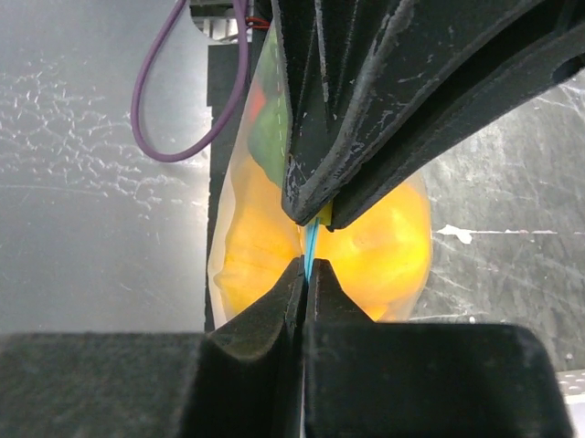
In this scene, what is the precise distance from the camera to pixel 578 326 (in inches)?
13.65

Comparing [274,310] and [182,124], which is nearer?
[274,310]

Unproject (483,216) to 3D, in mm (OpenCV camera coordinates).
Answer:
(185, -2, 368)

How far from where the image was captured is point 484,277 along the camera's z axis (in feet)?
1.185

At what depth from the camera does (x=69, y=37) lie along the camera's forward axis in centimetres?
43.2

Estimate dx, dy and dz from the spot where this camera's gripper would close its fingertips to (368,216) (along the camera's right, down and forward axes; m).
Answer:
(0.030, -0.019, 0.045)

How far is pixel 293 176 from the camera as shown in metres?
0.115

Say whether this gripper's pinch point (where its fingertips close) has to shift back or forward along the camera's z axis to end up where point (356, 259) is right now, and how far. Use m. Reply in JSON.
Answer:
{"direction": "forward", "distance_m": 0.039}

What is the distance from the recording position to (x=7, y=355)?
3.5cm

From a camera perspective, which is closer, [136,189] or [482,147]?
[482,147]

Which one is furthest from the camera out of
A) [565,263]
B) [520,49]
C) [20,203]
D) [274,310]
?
[20,203]

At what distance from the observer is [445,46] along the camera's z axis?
6.3 cm

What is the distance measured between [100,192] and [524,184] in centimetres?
41.7

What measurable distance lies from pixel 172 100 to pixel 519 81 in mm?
390

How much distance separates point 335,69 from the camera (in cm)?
8.9

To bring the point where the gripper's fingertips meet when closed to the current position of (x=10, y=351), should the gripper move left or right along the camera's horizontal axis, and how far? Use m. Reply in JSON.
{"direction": "left", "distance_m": 0.031}

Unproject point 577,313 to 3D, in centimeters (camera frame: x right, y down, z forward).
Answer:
(26.8, 8.9, 34.8)

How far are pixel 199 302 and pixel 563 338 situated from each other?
34.4cm

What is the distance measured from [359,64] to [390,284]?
13.4 centimetres

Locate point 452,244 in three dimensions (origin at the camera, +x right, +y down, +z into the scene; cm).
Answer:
(15.4, 2.4, 36.8)

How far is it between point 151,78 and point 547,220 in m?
0.419

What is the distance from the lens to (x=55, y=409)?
0.032 meters

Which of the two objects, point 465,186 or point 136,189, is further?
point 136,189

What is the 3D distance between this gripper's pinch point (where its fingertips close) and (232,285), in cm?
6.9

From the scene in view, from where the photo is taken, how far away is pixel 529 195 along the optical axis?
1.197 ft

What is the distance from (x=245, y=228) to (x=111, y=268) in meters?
0.258

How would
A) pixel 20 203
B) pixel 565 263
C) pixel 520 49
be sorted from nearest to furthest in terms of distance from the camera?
pixel 520 49 → pixel 565 263 → pixel 20 203
